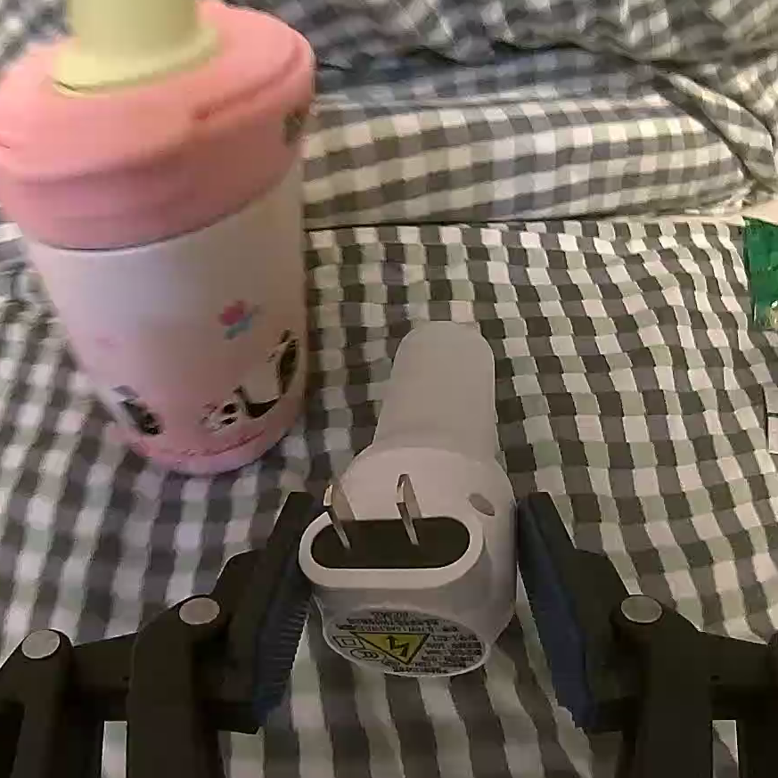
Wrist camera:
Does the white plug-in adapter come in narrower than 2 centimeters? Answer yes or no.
No.
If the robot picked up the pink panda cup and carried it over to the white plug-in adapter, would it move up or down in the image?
down
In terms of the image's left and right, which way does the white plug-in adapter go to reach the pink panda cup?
left
